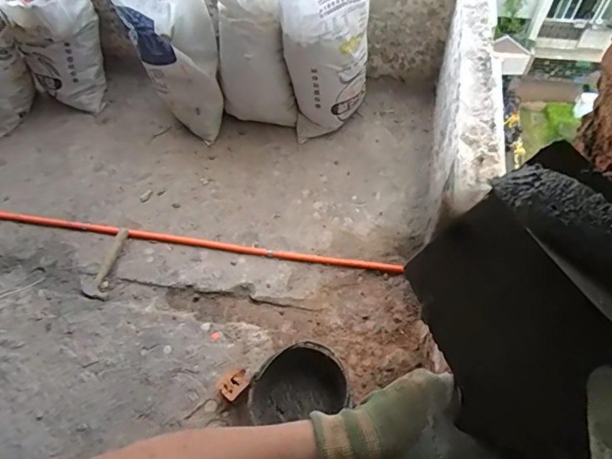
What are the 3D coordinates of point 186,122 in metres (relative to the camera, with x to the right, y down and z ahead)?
(-0.505, -0.451, 1.934)

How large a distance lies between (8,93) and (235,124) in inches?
35.70

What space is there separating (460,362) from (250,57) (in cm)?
166.6

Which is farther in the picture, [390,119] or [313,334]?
[390,119]

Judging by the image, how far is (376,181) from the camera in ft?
6.021

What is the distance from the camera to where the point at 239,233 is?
172.7 centimetres

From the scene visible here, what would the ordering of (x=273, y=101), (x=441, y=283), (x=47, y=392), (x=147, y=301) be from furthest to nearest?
1. (x=273, y=101)
2. (x=147, y=301)
3. (x=47, y=392)
4. (x=441, y=283)

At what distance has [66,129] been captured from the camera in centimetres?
201.7

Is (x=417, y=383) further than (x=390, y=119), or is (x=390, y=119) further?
(x=390, y=119)

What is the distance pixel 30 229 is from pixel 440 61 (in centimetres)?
176.8

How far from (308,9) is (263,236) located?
803 mm

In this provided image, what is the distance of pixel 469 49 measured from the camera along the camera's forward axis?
4.726ft

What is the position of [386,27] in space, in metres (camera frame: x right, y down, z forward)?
(0.331, -0.835, 1.879)

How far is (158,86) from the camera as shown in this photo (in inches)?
73.52

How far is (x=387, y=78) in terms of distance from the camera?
6.749ft

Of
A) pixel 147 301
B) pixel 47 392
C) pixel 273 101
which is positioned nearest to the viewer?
pixel 47 392

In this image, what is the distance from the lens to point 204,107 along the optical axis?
6.251 feet

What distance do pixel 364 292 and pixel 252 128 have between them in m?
0.867

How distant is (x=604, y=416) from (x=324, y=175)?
161.9 centimetres

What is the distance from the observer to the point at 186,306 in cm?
158.2

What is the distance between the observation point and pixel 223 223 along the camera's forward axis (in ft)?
5.744

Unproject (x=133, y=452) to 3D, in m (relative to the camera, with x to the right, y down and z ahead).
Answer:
(-0.135, 0.175, 0.359)

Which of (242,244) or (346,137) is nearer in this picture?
(242,244)
